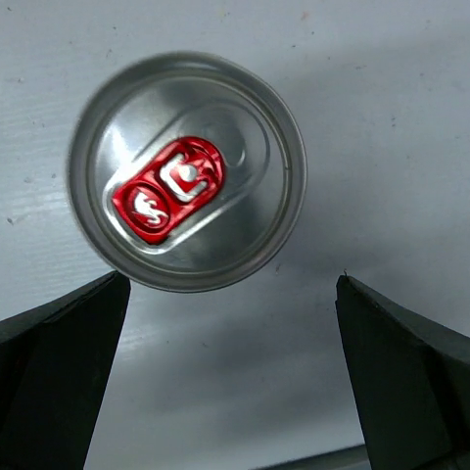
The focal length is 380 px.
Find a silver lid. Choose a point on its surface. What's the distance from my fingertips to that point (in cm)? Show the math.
Where the fingertips would meet: at (231, 283), depth ~ 14.9 cm
Silver lid: at (187, 161), depth ~ 8.2 cm
Ahead = object depth - fingertip depth = 8.2 - 14.9 = -6.7 cm
Right of the fingertips ~ -0.7 cm
Down from the fingertips ~ -3.4 cm
Straight-line distance = sqrt(ahead**2 + right**2 + down**2) = sqrt((-6.7)**2 + (-0.7)**2 + (-3.4)**2) = 7.5 cm
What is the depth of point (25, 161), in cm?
20.8
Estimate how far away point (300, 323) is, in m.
0.22
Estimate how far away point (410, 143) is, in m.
0.22
